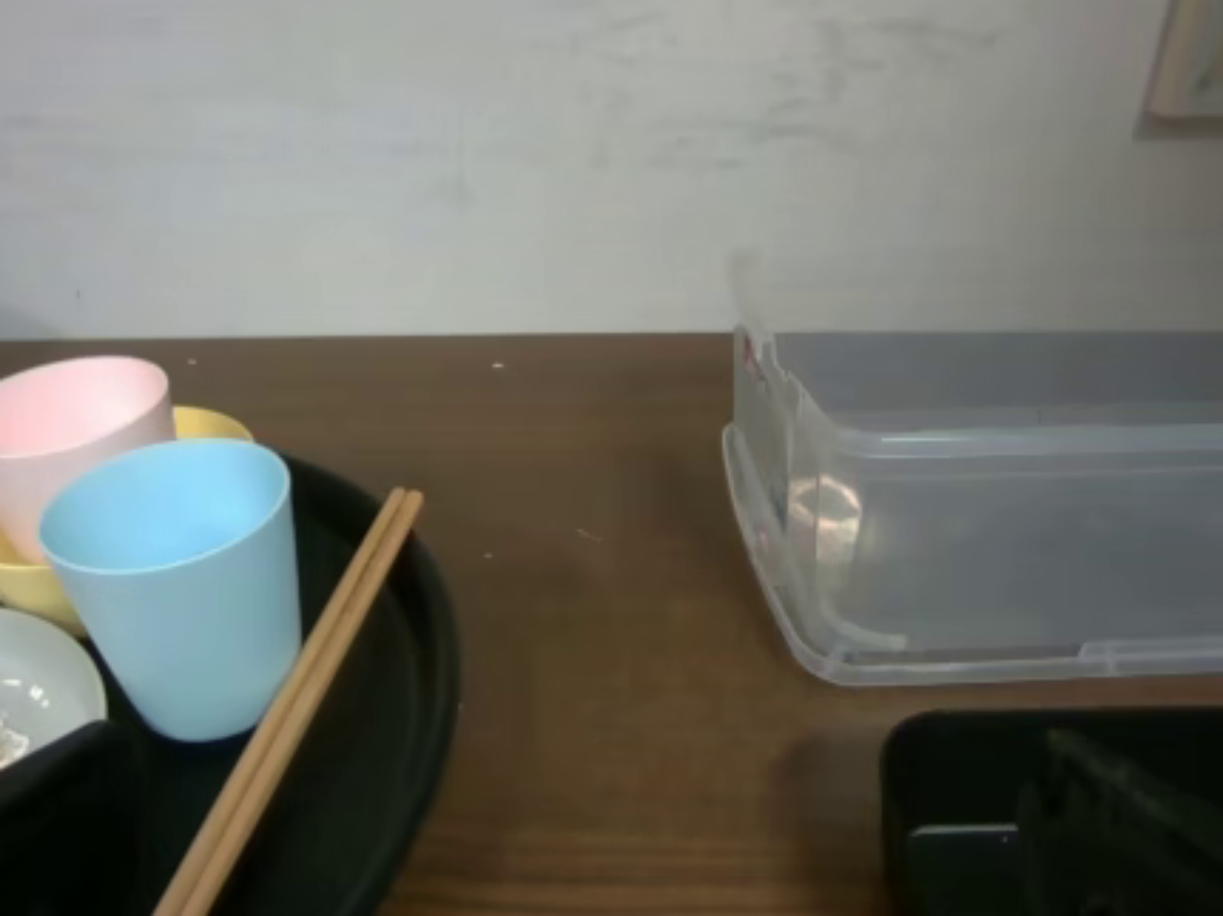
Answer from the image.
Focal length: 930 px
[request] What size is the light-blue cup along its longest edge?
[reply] 99 mm
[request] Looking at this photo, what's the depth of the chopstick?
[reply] 253 mm
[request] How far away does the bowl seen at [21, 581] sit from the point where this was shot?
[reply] 339 mm
